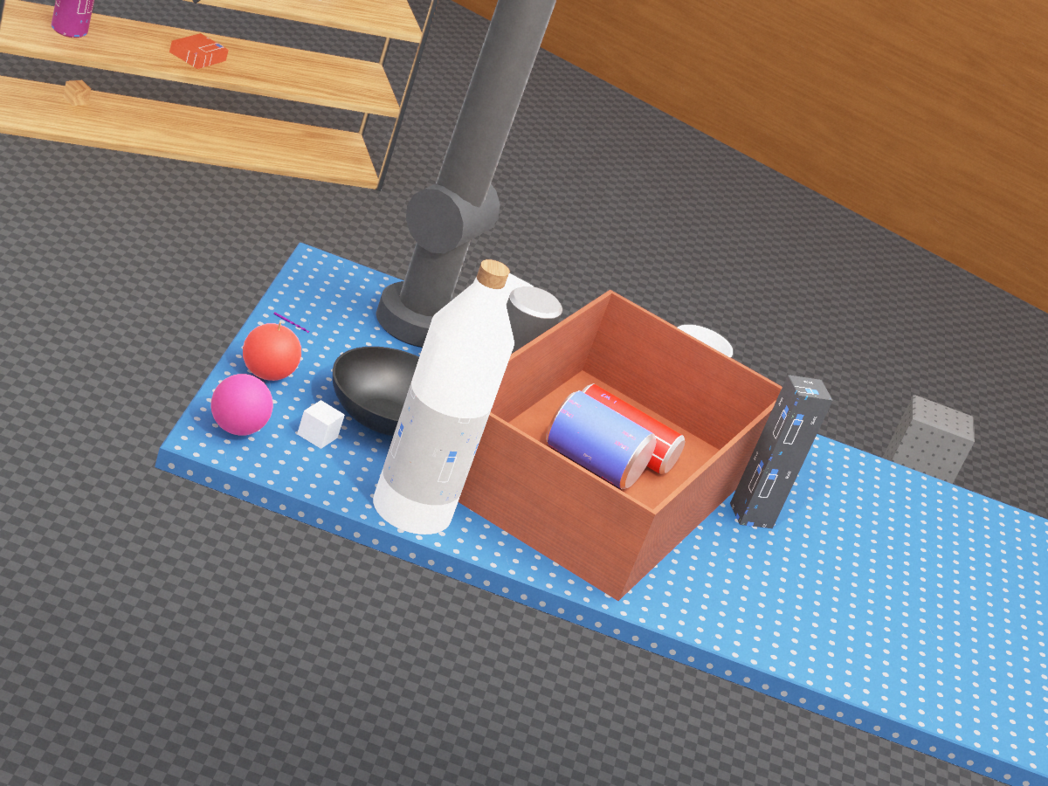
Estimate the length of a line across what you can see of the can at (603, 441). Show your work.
Physical span ~ 12.1 cm
Endpoints: (555, 412), (645, 466)
Span in pixels = sqrt((645 - 555)**2 + (466 - 412)**2) = 105 px
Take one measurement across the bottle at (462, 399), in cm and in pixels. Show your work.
Physical span ~ 8.6 cm
Endpoints: (411, 383), (491, 409)
Span in pixels = sqrt((491 - 411)**2 + (409 - 383)**2) = 84 px
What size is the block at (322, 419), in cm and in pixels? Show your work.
Physical span ~ 4.4 cm
Endpoints: (310, 442), (330, 407)
Span in pixels = sqrt((330 - 310)**2 + (442 - 407)**2) = 40 px
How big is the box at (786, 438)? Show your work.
Physical span ~ 19.5 cm
Endpoints: (748, 525), (813, 379)
Span in pixels = sqrt((813 - 748)**2 + (525 - 379)**2) = 160 px
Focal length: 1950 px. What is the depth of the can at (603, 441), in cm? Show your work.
Distance from the camera = focal length * physical span / span in pixels = 1950 * 12.1 / 105 = 224.7 cm
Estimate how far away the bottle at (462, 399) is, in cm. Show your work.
Distance from the camera = focal length * physical span / span in pixels = 1950 * 8.6 / 84 = 199.6 cm
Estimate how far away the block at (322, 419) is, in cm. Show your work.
Distance from the camera = focal length * physical span / span in pixels = 1950 * 4.4 / 40 = 214.5 cm
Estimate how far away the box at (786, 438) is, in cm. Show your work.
Distance from the camera = focal length * physical span / span in pixels = 1950 * 19.5 / 160 = 237.7 cm
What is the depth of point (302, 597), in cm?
301.1
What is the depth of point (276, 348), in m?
2.195
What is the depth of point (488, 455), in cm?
210.5
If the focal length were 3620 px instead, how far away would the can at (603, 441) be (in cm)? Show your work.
Distance from the camera = focal length * physical span / span in pixels = 3620 * 12.1 / 105 = 417.2 cm
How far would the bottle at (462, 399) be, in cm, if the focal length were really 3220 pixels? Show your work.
Distance from the camera = focal length * physical span / span in pixels = 3220 * 8.6 / 84 = 329.7 cm
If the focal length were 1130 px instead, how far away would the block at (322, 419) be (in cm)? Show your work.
Distance from the camera = focal length * physical span / span in pixels = 1130 * 4.4 / 40 = 124.3 cm
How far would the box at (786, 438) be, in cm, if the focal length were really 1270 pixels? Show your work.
Distance from the camera = focal length * physical span / span in pixels = 1270 * 19.5 / 160 = 154.8 cm
